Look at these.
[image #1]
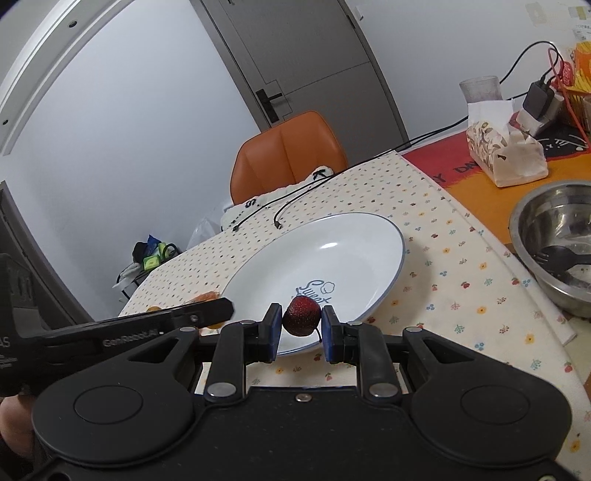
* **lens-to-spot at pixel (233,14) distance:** 1265 mm.
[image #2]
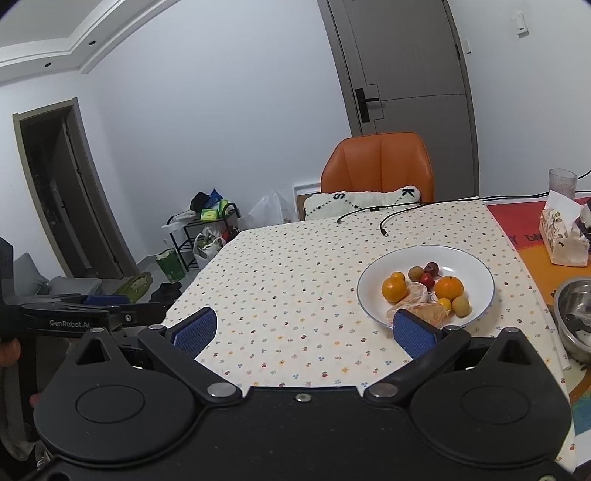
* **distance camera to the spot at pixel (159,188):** 2259 mm.
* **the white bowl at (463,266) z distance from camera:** 389 mm.
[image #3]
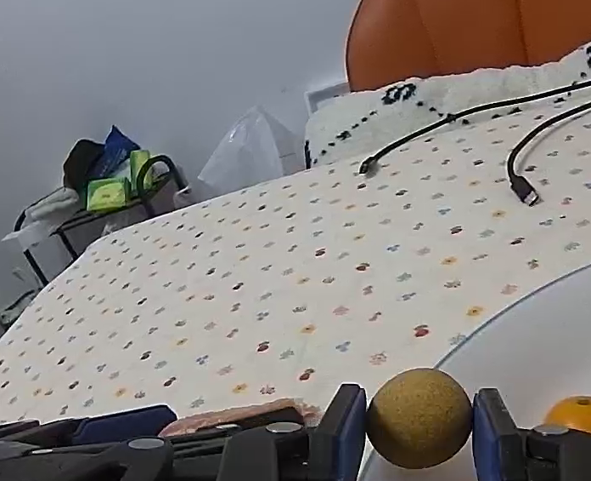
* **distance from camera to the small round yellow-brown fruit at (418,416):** 124 mm.
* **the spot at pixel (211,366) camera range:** 329 mm.
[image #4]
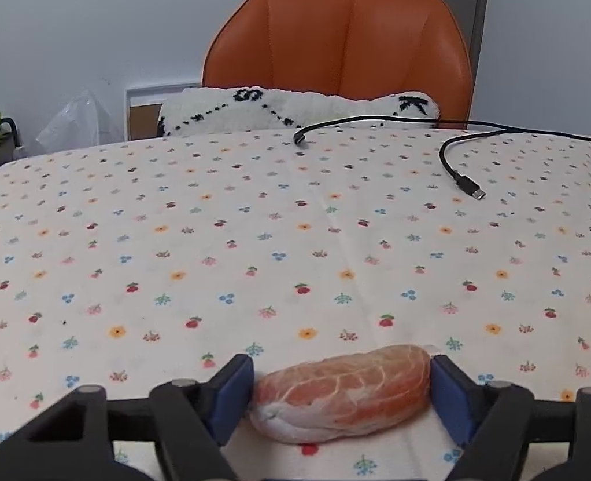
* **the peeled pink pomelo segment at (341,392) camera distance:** 133 mm.
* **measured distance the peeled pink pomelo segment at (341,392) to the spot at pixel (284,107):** 610 mm.
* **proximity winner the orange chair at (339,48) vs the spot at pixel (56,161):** The spot at pixel (56,161).
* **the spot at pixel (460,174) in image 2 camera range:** 1696 mm.
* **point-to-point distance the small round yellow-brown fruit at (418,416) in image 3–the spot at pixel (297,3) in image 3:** 1683 mm.
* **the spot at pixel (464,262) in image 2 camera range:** 389 mm.
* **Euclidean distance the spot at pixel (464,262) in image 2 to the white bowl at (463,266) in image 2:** 8 mm.
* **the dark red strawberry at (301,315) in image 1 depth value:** 128 mm.
